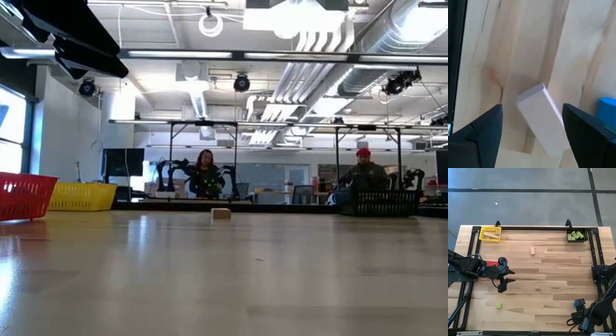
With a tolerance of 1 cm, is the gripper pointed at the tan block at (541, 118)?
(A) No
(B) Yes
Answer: (A) No
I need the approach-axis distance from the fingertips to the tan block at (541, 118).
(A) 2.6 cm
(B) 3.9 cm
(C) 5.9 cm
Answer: (A) 2.6 cm
